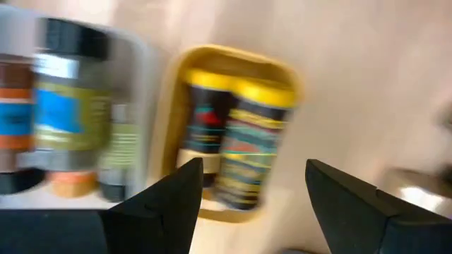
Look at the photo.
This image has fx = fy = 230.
From the current fingertip position, the black cap at (73, 39) is reached by moving 11 cm to the left, 6 cm up and 6 cm forward.
